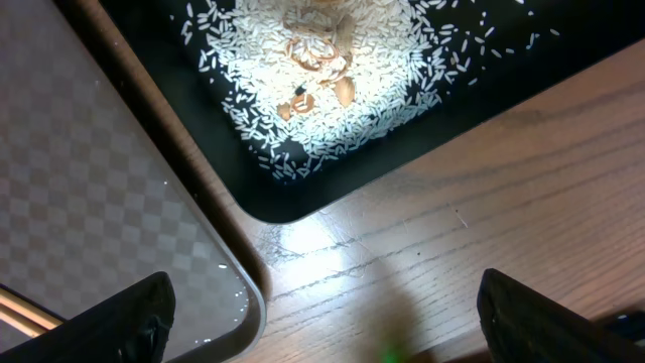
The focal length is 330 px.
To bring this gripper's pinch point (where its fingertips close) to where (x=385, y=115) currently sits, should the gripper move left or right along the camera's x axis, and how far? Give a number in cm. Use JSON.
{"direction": "right", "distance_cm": 4.1}

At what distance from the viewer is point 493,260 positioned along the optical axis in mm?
235

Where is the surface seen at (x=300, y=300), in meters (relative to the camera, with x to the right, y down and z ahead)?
(-0.014, 0.091, 0.247)

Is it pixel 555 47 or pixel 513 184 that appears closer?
pixel 555 47

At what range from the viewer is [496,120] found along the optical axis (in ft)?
0.669

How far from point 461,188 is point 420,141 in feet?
0.199

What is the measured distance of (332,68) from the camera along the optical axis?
0.185 metres

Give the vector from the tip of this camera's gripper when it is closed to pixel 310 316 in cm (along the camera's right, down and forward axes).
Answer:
(-0.6, 6.9, 15.6)

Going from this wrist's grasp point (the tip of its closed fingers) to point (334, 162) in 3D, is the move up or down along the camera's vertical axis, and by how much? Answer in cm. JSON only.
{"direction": "up", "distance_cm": 4.6}

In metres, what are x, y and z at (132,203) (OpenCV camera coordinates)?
(-0.126, 0.016, 0.219)

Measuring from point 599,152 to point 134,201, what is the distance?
12.10 inches

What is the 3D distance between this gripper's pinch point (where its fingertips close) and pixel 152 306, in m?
0.045

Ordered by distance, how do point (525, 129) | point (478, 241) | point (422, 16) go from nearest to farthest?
point (422, 16) < point (525, 129) < point (478, 241)

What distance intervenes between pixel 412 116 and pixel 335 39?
6.5 cm

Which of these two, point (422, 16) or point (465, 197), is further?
point (465, 197)

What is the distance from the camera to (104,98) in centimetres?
19.8

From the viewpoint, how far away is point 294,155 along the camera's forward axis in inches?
8.21

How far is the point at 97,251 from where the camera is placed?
0.230 metres

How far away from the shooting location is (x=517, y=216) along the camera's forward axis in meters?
0.224

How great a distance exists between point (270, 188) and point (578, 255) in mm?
225

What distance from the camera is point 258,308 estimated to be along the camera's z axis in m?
0.232

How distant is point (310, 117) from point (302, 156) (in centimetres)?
2.6

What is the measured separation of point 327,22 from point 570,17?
13.8cm

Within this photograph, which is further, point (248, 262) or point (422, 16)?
point (248, 262)

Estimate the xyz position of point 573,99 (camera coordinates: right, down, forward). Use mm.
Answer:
(157, -50, 200)

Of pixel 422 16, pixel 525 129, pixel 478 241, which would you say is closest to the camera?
pixel 422 16

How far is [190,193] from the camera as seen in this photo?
0.214 meters
